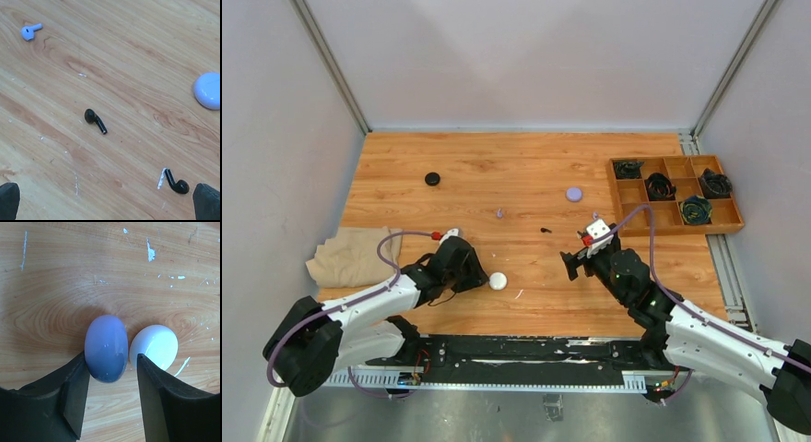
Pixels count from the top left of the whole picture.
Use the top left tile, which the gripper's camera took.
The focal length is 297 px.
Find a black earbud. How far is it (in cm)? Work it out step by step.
Pixel: (97, 120)
Endpoints: (85, 111), (106, 132)
Size in the image = √((106 − 85)² + (132 − 111)²) = 30 px
True size ≈ 3.2 cm
Depth = focal length × true size / size in the image = 297 × 3.2 / 30 = 31.7 cm
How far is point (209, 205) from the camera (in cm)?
12.7
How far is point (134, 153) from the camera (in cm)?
32.3
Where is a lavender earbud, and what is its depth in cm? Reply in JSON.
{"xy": [32, 30], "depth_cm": 36.6}
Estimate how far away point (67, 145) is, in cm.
31.4
